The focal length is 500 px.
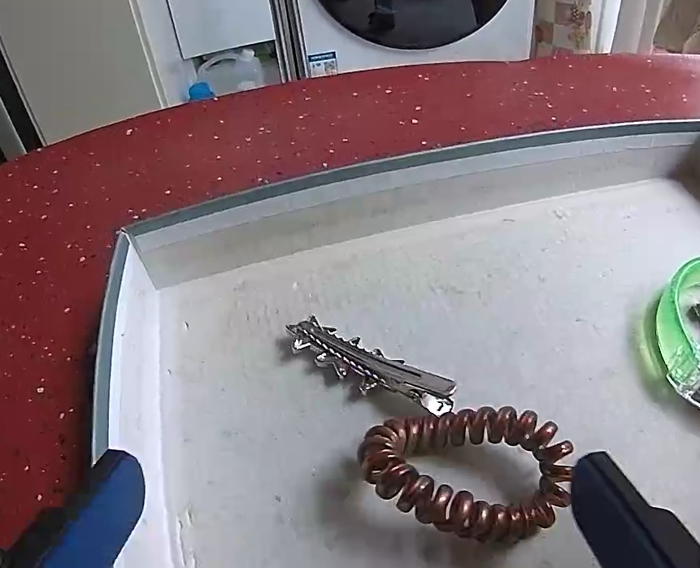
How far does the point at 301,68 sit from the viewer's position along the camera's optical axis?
104.6 centimetres

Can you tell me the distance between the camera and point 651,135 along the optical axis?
206 mm

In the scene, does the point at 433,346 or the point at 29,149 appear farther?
the point at 29,149

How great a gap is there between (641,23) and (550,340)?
118.3cm

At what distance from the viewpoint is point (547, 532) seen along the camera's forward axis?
0.12 m

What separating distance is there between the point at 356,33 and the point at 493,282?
1.04 metres

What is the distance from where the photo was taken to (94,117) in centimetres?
80.5

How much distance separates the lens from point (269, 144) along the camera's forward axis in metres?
0.27

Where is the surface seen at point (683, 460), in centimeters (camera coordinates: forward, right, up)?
(12.9, 10.8, -5.6)

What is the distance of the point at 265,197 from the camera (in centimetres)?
18.6

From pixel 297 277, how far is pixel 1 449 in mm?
145

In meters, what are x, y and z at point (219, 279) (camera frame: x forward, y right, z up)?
(0.201, -0.054, 0.002)

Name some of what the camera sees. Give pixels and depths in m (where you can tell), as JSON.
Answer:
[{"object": "copper coil hair tie", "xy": [465, 484]}, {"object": "shallow white-lined box", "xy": [139, 273], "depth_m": 0.185}, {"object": "silver spiked hair clip", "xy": [366, 366], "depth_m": 0.161}]

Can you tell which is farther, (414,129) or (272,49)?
(272,49)

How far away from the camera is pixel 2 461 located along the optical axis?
15.6cm

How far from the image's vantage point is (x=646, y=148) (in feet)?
0.69

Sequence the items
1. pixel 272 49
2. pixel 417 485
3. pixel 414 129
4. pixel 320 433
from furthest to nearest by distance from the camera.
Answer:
1. pixel 272 49
2. pixel 414 129
3. pixel 320 433
4. pixel 417 485

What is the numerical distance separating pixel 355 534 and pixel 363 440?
29 mm
